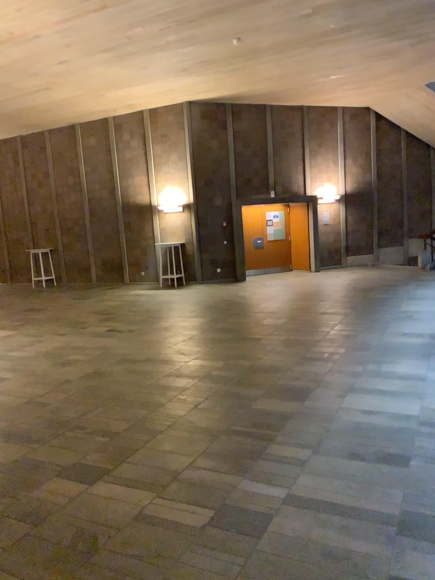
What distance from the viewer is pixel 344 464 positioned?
2.98 metres

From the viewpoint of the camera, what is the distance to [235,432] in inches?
140

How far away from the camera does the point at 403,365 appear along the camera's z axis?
4.83 m

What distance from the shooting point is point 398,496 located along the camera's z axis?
8.57 ft

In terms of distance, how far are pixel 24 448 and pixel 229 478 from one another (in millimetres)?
1582

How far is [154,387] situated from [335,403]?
5.74ft

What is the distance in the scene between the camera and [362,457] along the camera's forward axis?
305 cm

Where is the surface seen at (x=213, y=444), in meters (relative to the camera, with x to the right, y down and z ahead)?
(-0.03, 1.14, 3.40)

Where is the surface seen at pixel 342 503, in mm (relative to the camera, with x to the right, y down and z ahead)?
(678, 1184, 2592)

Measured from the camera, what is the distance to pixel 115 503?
9.00ft

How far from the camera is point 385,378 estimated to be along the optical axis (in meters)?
4.48

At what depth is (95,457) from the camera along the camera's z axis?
10.8 feet

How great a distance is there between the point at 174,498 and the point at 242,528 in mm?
484

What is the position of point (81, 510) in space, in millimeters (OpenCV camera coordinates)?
(-758, 1270, 2697)

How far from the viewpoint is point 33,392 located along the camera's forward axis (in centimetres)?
478
